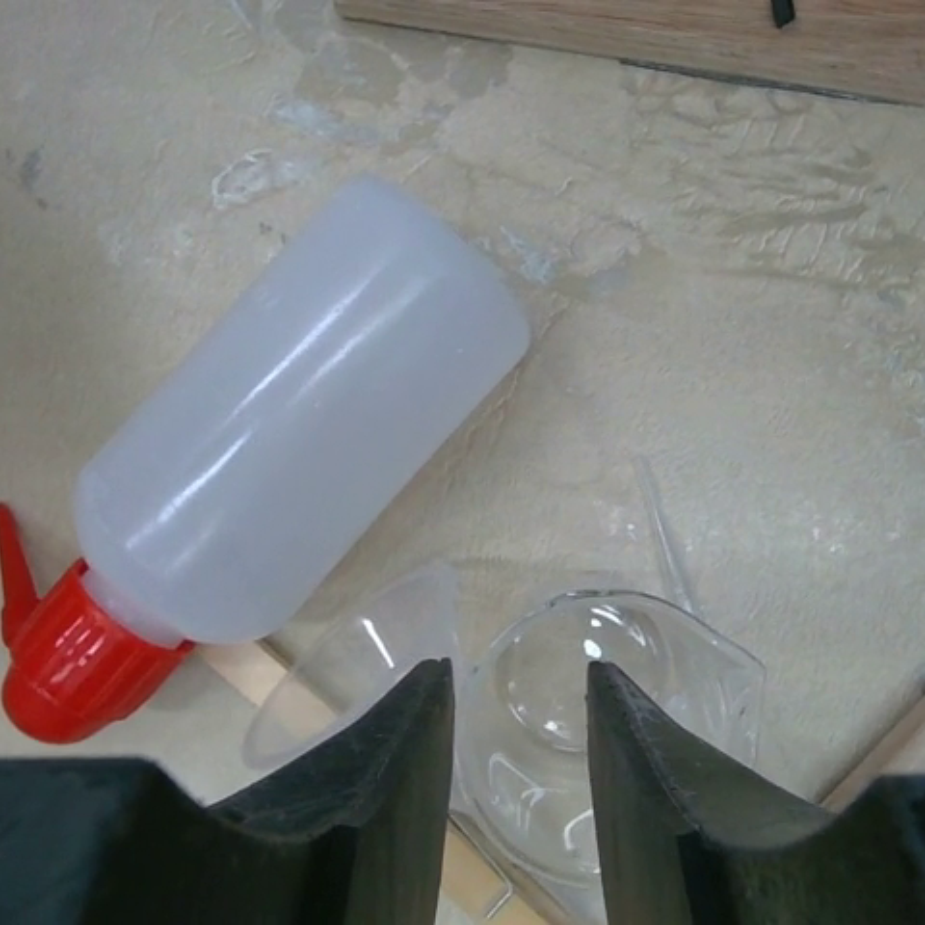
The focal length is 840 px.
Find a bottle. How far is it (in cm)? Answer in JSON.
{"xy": [297, 415], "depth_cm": 17.8}
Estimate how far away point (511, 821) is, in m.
0.220
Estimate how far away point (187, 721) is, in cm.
22.7
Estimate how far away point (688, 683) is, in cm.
22.5
